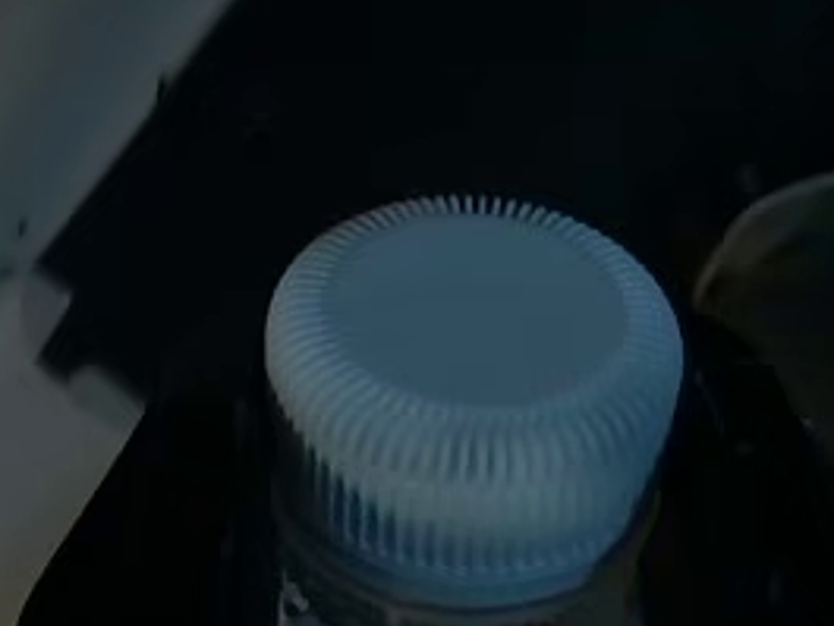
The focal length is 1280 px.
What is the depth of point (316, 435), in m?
0.077
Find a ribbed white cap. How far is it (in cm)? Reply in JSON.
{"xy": [473, 353], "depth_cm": 8.2}
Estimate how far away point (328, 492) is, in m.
0.078
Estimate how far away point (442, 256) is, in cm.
9.2
